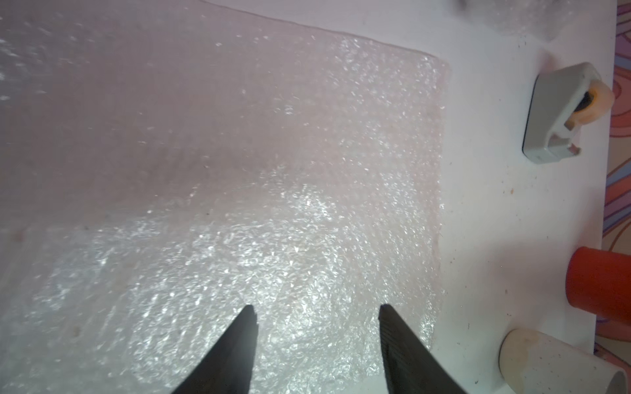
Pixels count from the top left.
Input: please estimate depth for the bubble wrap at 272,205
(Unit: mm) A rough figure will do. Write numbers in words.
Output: One hundred seventy-eight millimetres
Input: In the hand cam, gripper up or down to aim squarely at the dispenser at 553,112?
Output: Up
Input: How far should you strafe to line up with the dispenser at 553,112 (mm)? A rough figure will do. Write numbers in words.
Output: Three hundred ten millimetres to the right
